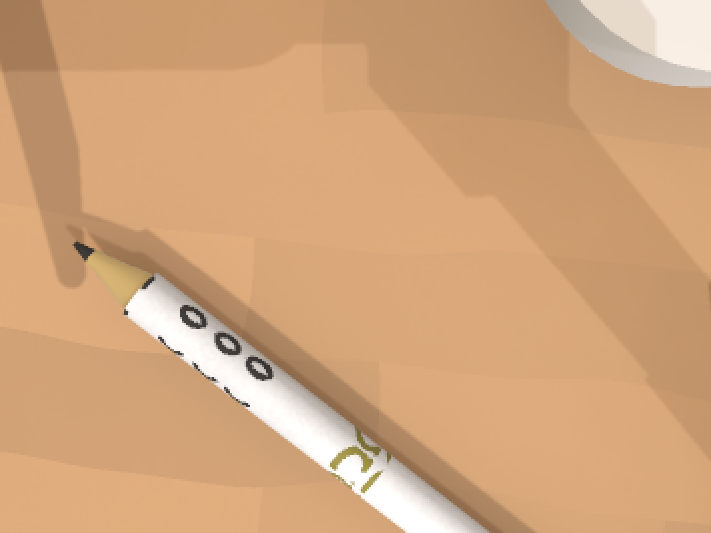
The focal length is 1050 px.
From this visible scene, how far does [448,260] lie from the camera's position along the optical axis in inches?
6.38

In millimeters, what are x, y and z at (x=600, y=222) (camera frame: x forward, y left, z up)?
(160, -38, 7)

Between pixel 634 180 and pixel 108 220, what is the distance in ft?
0.265

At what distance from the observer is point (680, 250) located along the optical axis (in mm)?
160

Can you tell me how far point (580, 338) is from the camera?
0.530 feet

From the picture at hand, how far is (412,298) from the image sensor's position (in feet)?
0.535

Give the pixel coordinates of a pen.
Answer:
[412,504]

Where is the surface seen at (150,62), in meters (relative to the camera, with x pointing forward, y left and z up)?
(0.163, 0.030, 0.030)

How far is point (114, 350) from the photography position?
167 mm

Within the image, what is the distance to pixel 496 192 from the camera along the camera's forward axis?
16.1cm

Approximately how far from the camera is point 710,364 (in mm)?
160

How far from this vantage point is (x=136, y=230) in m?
0.165
